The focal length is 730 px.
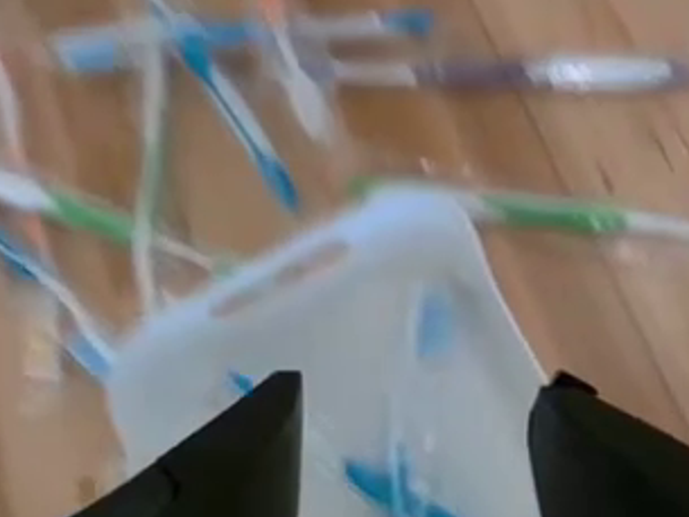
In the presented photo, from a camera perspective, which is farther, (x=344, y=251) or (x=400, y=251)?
(x=400, y=251)

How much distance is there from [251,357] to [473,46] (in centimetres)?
17.4

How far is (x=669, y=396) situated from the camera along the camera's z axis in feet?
0.947

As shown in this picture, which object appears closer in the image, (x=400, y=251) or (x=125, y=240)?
(x=400, y=251)

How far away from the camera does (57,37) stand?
390mm

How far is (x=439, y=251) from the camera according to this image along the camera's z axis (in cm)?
31.6

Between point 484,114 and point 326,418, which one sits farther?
point 484,114

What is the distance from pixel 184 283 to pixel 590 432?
0.905 ft

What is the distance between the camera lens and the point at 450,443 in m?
0.296

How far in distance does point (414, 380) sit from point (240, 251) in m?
0.100

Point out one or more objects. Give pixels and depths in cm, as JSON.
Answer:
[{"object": "blue brush", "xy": [405, 497], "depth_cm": 29.3}]

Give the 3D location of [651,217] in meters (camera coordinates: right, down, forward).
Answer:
(0.128, -0.017, 0.305)

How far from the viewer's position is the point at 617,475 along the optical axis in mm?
77

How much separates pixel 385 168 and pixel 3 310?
19.8 cm

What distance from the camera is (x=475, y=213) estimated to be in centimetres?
32.0

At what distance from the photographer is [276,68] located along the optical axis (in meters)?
0.358

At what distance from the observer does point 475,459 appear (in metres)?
0.293

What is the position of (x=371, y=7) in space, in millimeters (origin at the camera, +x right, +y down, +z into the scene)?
(13, -120, 356)
